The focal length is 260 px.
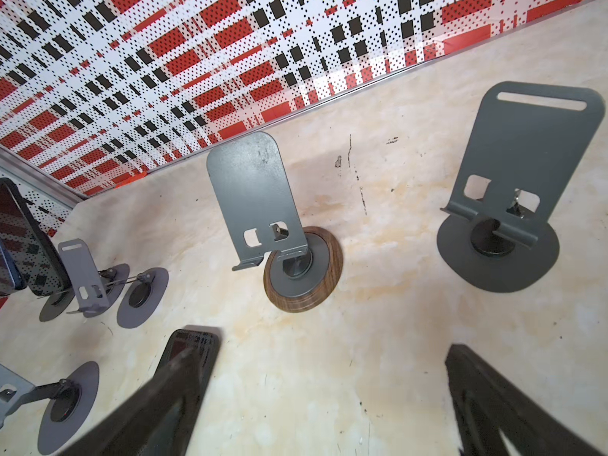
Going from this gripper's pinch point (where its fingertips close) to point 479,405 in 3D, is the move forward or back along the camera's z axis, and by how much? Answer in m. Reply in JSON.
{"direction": "back", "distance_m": 0.022}

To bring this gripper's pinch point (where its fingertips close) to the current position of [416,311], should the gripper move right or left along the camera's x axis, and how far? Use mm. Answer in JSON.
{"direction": "right", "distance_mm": 88}

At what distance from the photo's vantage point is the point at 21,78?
0.525 meters

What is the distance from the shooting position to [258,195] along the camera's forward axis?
21.9cm

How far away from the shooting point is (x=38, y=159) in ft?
2.232

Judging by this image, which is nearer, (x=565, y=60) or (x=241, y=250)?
(x=241, y=250)

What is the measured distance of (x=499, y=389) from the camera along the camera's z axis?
0.219ft

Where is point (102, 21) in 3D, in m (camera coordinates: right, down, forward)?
(-0.329, -0.318, 0.439)

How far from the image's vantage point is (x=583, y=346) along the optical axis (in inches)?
5.93

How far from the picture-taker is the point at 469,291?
197mm

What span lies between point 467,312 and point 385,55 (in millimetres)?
427

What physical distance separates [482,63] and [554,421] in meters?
0.415

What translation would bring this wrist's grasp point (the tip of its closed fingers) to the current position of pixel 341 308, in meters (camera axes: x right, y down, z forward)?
(0.029, 0.022, 0.144)

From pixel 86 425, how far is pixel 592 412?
1.482 ft

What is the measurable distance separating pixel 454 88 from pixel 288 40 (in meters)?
0.288

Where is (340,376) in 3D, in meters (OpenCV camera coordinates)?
(0.031, 0.114, 0.210)

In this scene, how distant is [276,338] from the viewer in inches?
9.99

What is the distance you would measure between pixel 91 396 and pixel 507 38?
0.692 metres

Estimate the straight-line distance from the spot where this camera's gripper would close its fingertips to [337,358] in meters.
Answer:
0.137

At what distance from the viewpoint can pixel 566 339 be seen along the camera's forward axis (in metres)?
0.156

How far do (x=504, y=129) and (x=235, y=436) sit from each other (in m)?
0.297

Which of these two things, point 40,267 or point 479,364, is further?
point 40,267

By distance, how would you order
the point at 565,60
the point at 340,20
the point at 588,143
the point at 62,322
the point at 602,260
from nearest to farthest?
1. the point at 588,143
2. the point at 602,260
3. the point at 565,60
4. the point at 340,20
5. the point at 62,322

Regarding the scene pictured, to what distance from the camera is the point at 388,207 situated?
274 mm

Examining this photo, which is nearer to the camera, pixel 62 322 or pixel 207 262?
pixel 207 262

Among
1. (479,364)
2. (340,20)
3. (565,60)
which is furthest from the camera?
(340,20)

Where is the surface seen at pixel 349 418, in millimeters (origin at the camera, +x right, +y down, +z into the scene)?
(35, 134, 192)
